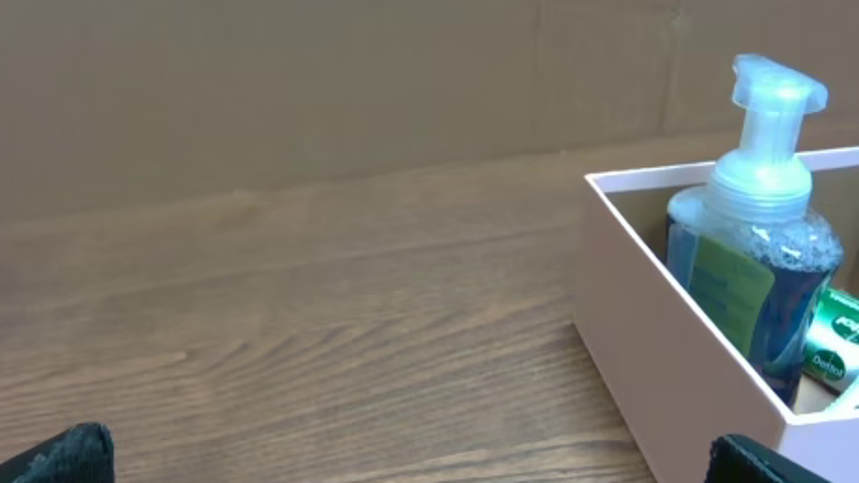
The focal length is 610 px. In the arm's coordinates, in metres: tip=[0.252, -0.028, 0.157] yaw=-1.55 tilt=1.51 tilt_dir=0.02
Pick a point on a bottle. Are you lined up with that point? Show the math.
Bottle: at (753, 258)
Going straight down, the gripper lands: below the picture
Offset right in the picture ≈ 0.150 m
Offset up in the picture ≈ 0.165 m
Picture right, in the arm's axes = (cos(yaw), sin(yaw)) = (cos(-1.55), sin(-1.55)) = (0.021, -1.000)
Picture up, in the arm's axes = (-sin(yaw), cos(yaw)) = (1.000, 0.021)
Move = offset right × picture right + offset up × picture up = 0.150 × (0.021, -1.000) + 0.165 × (1.000, 0.021) = (0.168, -0.147) m
New position = tip + move = (0.252, -0.028) + (0.168, -0.147) = (0.420, -0.175) m
Length of the move = √(0.168² + (-0.147)²) = 0.223 m
Lined up (within 0.02 m)? 0.223 ≥ 0.02, so no
